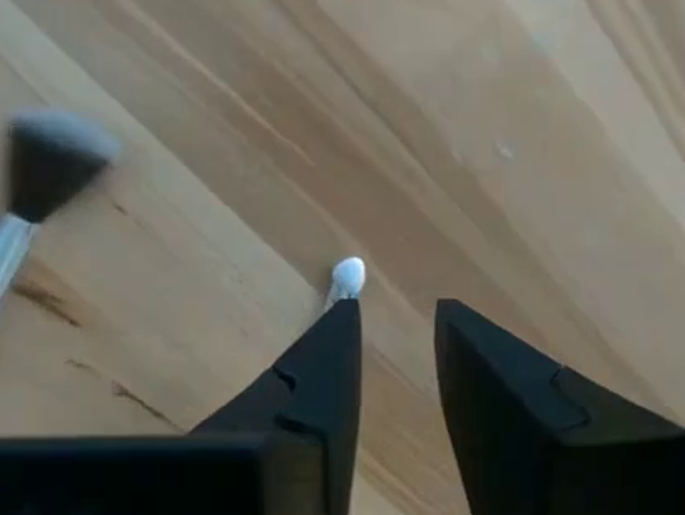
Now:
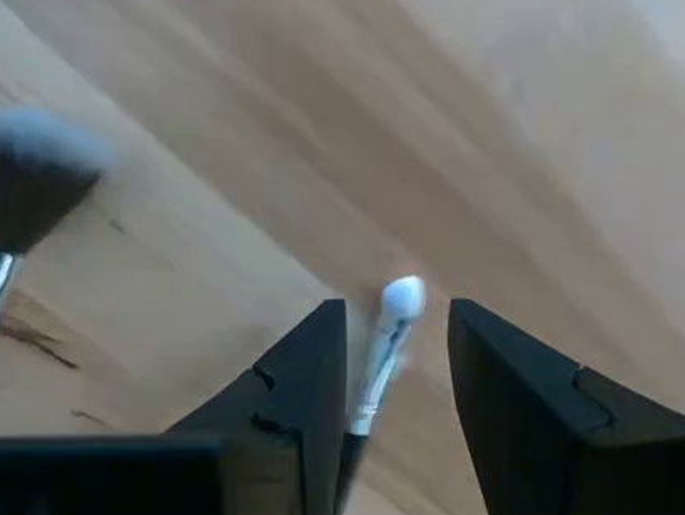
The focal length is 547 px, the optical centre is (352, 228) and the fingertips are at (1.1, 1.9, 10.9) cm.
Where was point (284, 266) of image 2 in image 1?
[254, 246]
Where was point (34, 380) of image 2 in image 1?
[42, 333]
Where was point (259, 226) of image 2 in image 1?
[235, 212]
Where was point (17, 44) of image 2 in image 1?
[50, 58]
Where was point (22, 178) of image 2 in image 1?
[47, 161]
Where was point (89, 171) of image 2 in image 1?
[98, 159]
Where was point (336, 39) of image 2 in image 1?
[302, 63]
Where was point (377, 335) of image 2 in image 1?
[327, 304]
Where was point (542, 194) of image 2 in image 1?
[465, 194]
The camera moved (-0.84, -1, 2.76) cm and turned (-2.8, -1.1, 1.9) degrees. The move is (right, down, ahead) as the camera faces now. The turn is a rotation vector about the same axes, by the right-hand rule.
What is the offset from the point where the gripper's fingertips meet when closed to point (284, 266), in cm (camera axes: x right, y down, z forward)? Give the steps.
Match in image 1: (254, 246)
Lens distortion: small
Corrected for the turn = (254, 246) rotated by (2.8, 1.1, -1.9) degrees = (265, 222)
Parallax in y = 222 - 266 = -44 px
Pixels from centre = 222 - 228 = -6 px
Depth = (focal length * move down - pixels from centre * move ahead) / parallax = (547 * (-1) - (-6) * 2.76) / (-44) = (-547 - (-16.56)) / (-44) = -530.44 / (-44) = 12.1 cm
Right of the camera = (x - centre x) * depth / focal length = (284 - 352) * 12.1 / 547 = -1.5 cm
Down from the camera = (y - centre y) * depth / focal length = (266 - 228) * 12.1 / 547 = 0.8 cm
Offset = (right, down, depth) - fingertips = (-1.5, 0.8, 12.1) - (1.1, 1.9, 10.9) = (-2.6, -1.1, 1.2) cm
Would closing now pinch that exact spot? maybe
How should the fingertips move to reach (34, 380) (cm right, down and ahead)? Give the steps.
Match in image 1: (42, 333)
Lens distortion: small
Corrected for the turn = (42, 333) rotated by (2.8, 1.1, -1.9) degrees = (61, 314)
Parallax in y = 314 - 380 = -66 px
Pixels from centre = 314 - 228 = 86 px
Depth = (focal length * move down - pixels from centre * move ahead) / parallax = (547 * (-1) - 86 * 2.76) / (-66) = (-547 - 237.36) / (-66) = -784.36 / (-66) = 11.9 cm
Right of the camera = (x - centre x) * depth / focal length = (34 - 352) * 11.9 / 547 = -6.9 cm
Down from the camera = (y - centre y) * depth / focal length = (380 - 228) * 11.9 / 547 = 3.3 cm
Offset = (right, down, depth) - fingertips = (-6.9, 3.3, 11.9) - (1.1, 1.9, 10.9) = (-8.0, 1.4, 1.0) cm
Would closing now pinch that exact spot? no
